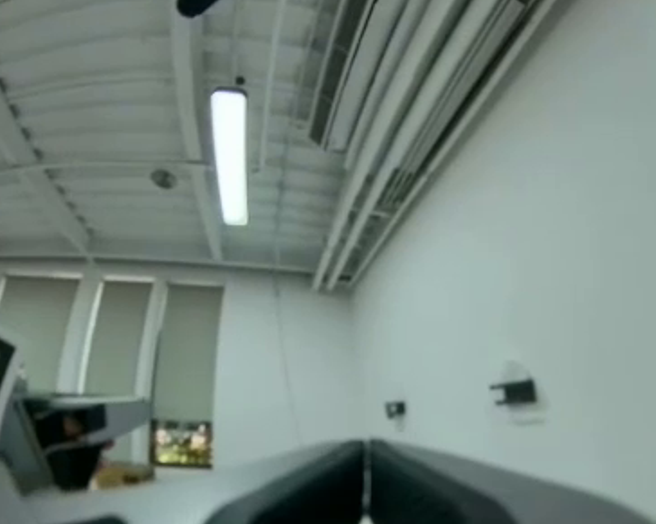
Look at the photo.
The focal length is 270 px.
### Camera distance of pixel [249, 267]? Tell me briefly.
Roughly 11.3 ft from the viewpoint.

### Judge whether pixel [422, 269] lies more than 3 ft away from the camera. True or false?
True.

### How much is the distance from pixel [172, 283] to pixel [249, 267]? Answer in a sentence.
The distance is about 3.2 ft.

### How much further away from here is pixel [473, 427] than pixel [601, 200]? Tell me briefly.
by 1.3 ft

